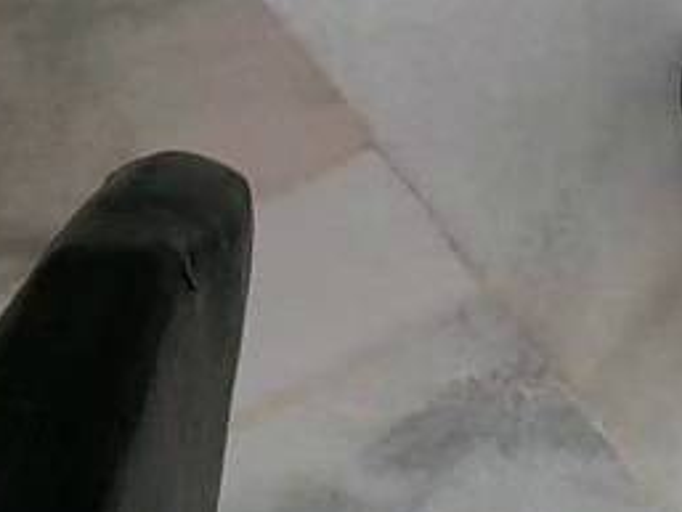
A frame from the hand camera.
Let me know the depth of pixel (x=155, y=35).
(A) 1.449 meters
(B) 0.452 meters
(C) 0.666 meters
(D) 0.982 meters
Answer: (C) 0.666 meters
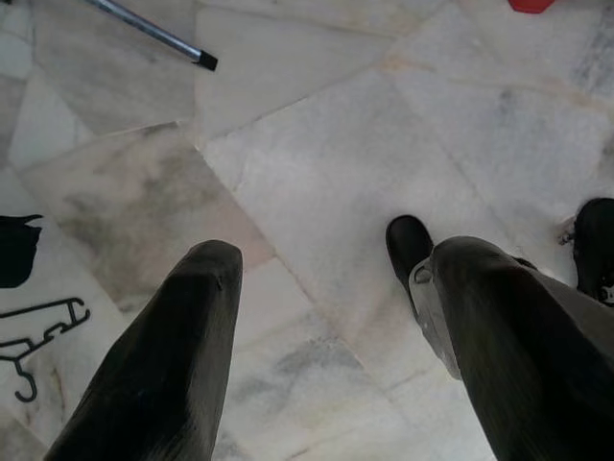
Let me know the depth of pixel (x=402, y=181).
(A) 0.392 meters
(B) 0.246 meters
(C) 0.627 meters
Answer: (C) 0.627 meters
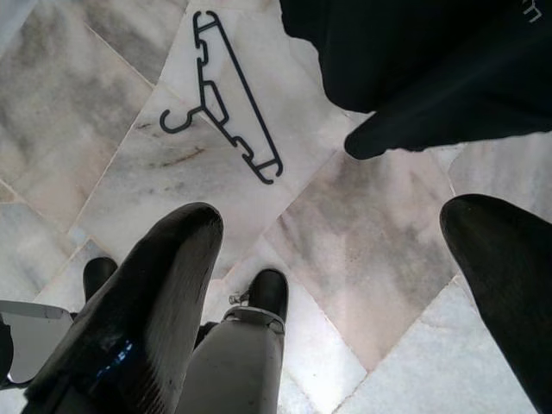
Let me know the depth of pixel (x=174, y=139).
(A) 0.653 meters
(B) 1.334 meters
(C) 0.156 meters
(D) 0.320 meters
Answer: (A) 0.653 meters
